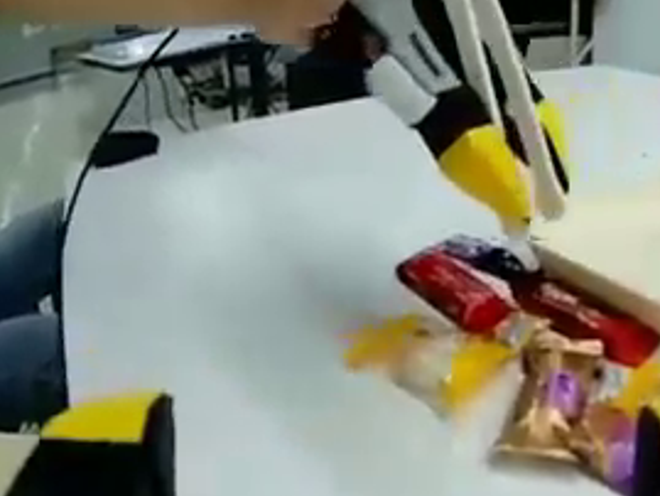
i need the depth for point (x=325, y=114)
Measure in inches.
30.4in
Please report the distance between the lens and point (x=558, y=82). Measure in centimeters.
88.8cm
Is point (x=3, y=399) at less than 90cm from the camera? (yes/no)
yes
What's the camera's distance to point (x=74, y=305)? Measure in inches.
13.3in
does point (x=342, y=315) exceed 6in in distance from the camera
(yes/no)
yes
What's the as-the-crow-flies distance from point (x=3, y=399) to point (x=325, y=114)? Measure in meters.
0.595m
